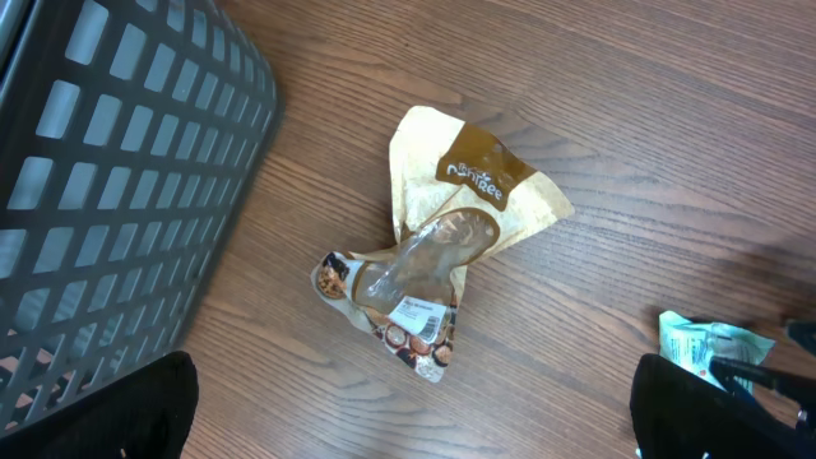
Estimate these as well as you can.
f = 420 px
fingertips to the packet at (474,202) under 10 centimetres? no
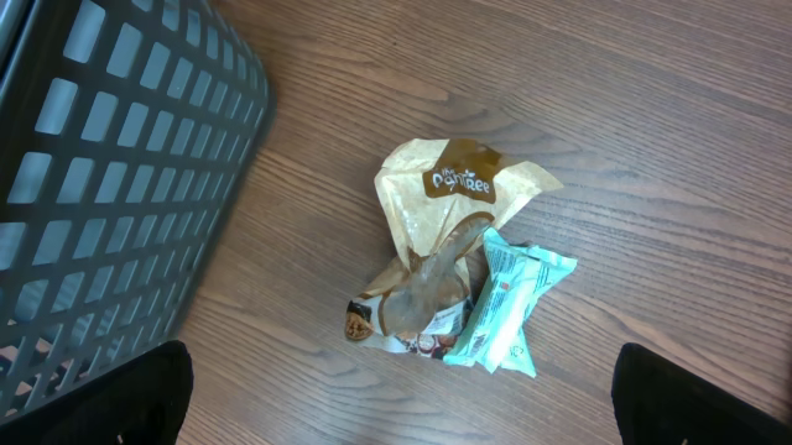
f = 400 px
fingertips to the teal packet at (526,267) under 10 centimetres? no
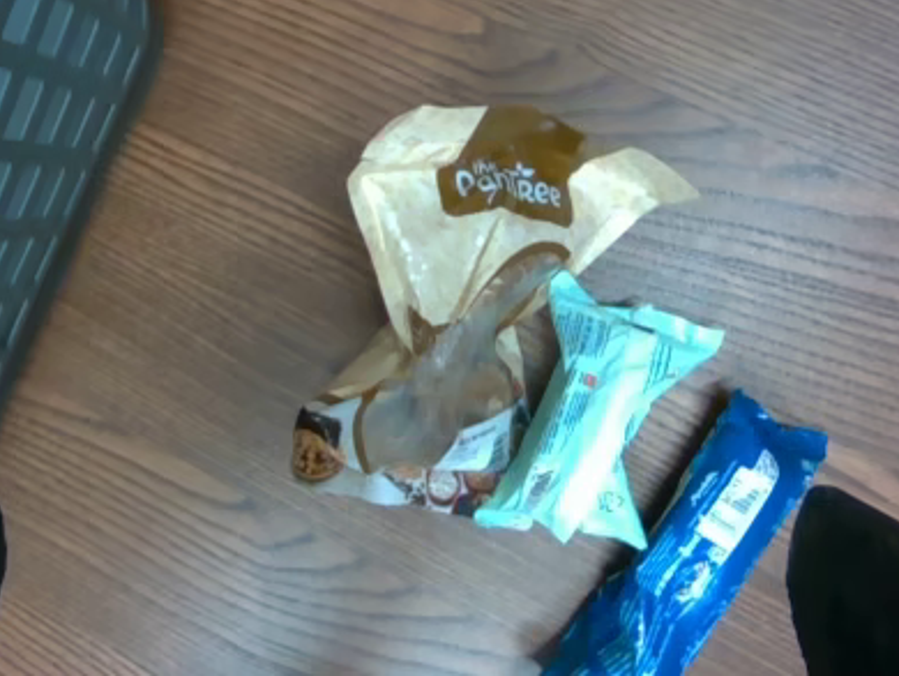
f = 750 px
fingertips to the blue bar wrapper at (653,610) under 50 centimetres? yes
